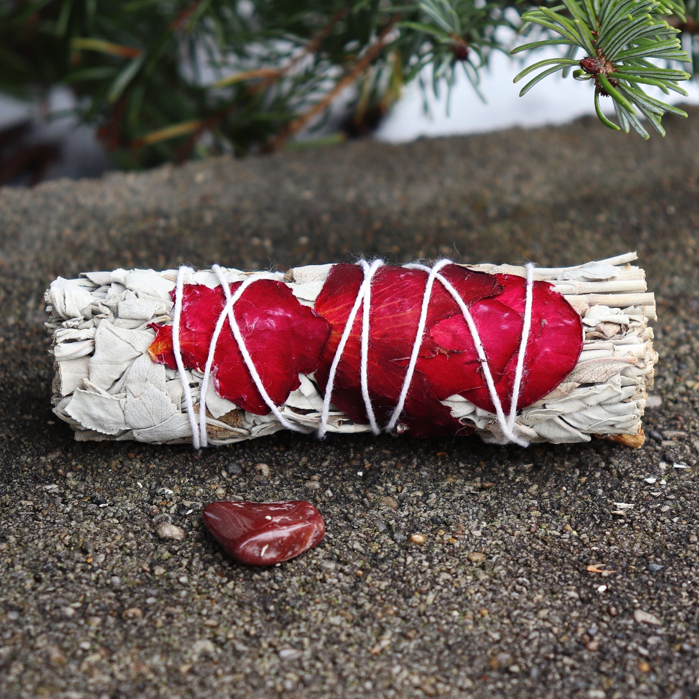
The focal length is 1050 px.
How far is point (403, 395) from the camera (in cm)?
18.8
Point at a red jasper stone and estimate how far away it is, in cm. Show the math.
Position in the image: (265, 529)
Edge pixels: (206, 526), (323, 532)
Size in pixels = sqrt((323 - 206)^2 + (532 - 526)^2) = 117 px
Actual size: about 2.0 cm
Distance = focal length * actual size / size in pixels = 1050 * 2.0 / 117 = 17.9 cm
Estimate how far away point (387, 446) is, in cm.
20.3
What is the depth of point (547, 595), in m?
0.174
